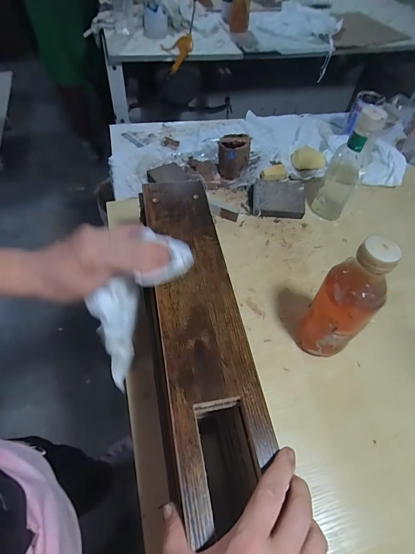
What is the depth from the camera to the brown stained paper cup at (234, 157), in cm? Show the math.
Opposite edges: (233, 134), (233, 179)
True span parallel to the image plane ≈ 9.6 cm
Span in pixels = 179 - 134 = 45 px
Focal length ≈ 330 px
Depth = focal length × true span / span in pixels = 330 × 9.6 / 45 = 70.4 cm
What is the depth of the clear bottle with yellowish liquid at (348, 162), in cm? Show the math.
Opposite edges: (374, 105), (322, 218)
True span parallel to the image plane ≈ 22.2 cm
Span in pixels = √((374 - 322)² + (218 - 105)²) = 124 px
Depth = focal length × true span / span in pixels = 330 × 22.2 / 124 = 59.1 cm
